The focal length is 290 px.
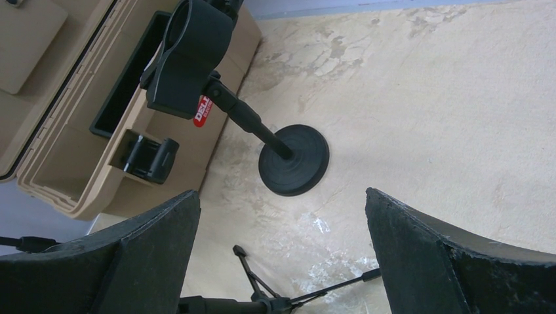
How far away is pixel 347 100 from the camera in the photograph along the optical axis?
0.42 m

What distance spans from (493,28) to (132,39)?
595mm

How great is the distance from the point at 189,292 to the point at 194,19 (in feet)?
1.22

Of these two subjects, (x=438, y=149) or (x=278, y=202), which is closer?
(x=438, y=149)

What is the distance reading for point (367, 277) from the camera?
0.983ft

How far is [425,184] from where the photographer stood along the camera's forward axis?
0.32 m

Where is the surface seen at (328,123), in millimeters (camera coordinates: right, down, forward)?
(66, -55, 419)

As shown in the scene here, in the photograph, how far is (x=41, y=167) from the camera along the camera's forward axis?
455mm

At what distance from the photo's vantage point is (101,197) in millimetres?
322

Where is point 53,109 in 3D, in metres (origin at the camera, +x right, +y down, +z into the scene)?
(-0.391, -0.087, 0.478)

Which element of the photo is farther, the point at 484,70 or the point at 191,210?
the point at 484,70

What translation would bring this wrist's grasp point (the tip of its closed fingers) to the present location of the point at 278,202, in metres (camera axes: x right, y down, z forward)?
(-0.004, 0.033, 0.258)

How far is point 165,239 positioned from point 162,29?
0.60 m

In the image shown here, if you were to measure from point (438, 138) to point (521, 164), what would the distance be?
0.08 m

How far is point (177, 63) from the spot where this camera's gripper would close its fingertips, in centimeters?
16.2

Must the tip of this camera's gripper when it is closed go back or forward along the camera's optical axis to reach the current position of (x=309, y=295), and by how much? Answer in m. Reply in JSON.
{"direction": "forward", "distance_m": 0.143}

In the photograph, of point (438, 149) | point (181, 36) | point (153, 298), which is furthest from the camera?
point (438, 149)

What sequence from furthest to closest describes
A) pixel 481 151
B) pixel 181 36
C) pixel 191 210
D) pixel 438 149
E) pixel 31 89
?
pixel 31 89 > pixel 438 149 > pixel 481 151 > pixel 181 36 > pixel 191 210

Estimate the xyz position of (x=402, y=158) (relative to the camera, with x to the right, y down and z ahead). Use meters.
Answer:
(0.145, -0.003, 0.346)

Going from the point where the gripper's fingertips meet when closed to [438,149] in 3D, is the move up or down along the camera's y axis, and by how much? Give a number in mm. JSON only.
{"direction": "up", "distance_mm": 39}

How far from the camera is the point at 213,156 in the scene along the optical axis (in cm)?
50.9

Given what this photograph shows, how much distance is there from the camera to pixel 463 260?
65 mm

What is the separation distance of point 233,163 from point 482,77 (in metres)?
0.37

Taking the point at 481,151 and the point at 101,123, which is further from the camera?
the point at 101,123

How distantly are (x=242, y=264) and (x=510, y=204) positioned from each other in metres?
0.30

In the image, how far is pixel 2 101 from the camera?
0.46 meters

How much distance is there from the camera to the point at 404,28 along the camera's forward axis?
1.383 ft
